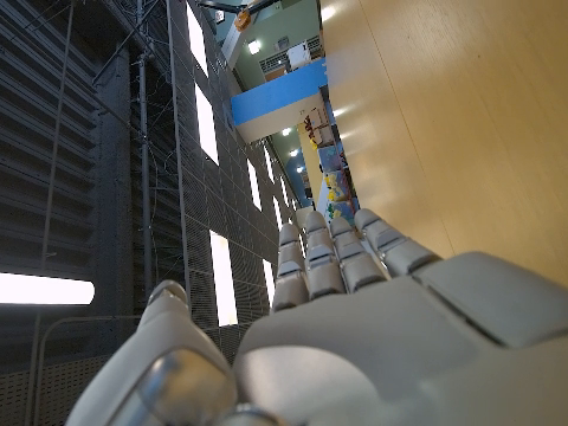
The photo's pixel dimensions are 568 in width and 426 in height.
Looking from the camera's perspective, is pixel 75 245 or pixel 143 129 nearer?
pixel 75 245

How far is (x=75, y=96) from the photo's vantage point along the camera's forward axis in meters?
2.852

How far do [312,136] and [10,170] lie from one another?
155.12 inches

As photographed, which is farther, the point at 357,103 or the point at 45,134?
the point at 45,134

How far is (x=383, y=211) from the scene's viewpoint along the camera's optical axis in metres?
0.744

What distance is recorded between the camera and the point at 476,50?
10.52 inches

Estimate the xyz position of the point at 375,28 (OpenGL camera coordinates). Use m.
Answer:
(0.161, 0.305, -0.515)

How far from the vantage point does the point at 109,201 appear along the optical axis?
2741mm

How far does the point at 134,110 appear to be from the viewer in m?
3.411

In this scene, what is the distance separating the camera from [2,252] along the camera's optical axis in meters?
1.828

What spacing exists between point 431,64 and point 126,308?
2.930 metres

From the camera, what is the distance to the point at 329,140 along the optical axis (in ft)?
14.848

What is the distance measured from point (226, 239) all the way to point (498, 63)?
358.9cm

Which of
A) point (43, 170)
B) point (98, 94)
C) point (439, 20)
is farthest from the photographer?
point (98, 94)

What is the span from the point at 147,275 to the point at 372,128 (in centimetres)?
286.0

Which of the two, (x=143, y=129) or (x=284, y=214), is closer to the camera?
(x=143, y=129)

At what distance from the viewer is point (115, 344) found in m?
2.122

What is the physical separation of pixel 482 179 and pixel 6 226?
2954 millimetres

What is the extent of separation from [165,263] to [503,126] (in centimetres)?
332.9

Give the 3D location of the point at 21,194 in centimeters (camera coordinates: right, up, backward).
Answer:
(-231.7, 15.2, -205.8)

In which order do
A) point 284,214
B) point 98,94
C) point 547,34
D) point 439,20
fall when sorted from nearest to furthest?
point 547,34
point 439,20
point 98,94
point 284,214

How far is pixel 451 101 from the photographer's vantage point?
0.321 m

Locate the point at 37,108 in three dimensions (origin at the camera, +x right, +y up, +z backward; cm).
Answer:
(-244.6, 95.6, -236.2)
